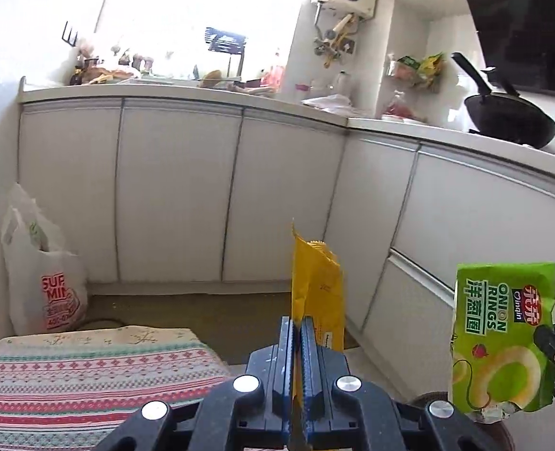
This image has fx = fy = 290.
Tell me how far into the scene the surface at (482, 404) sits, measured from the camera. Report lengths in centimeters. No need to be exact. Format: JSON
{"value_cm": 17}
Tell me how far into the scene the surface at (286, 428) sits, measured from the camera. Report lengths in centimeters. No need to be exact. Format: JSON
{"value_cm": 6}
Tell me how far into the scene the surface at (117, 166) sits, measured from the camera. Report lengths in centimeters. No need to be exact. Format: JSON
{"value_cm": 85}
